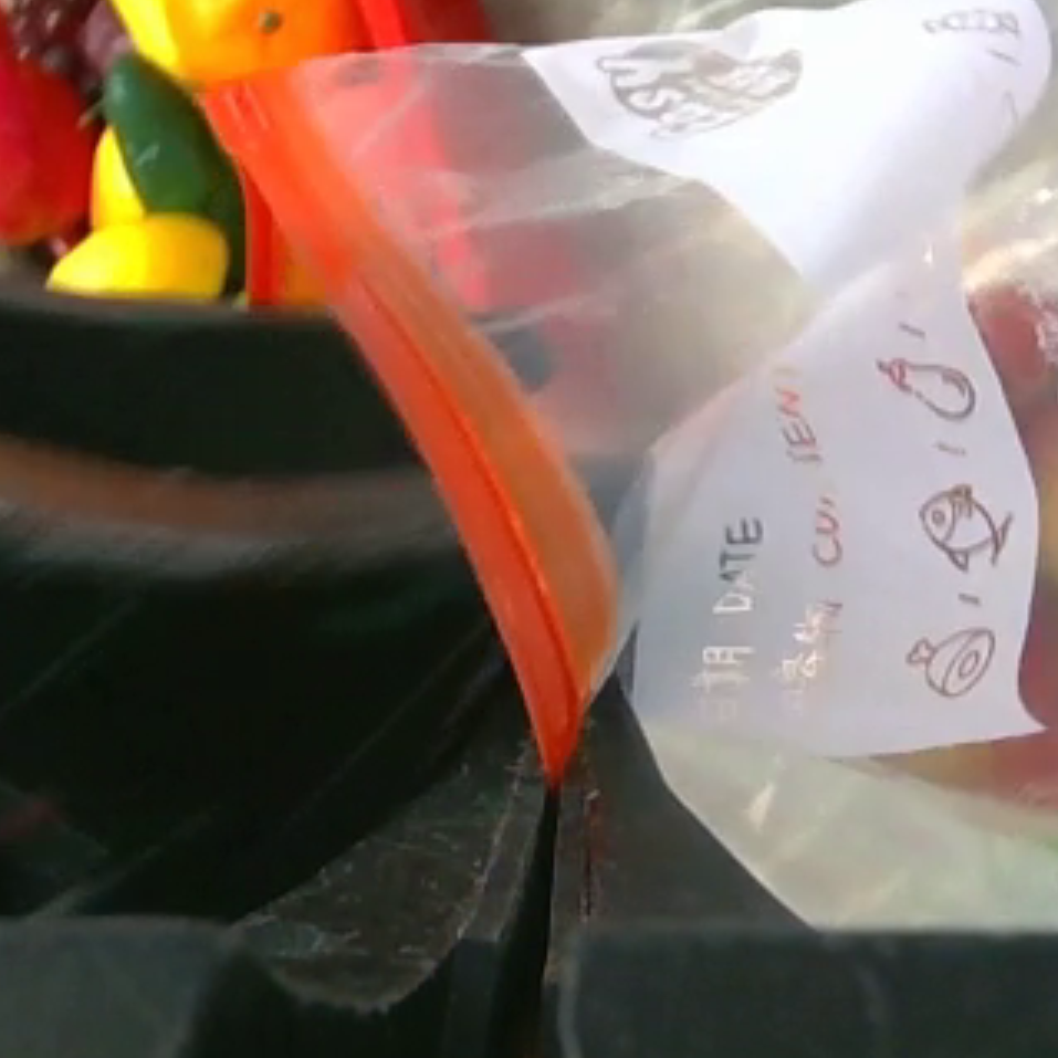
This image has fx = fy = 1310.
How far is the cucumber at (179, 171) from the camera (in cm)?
44.7
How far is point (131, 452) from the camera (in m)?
0.173
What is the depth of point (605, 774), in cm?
10.8
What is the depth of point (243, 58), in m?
0.431
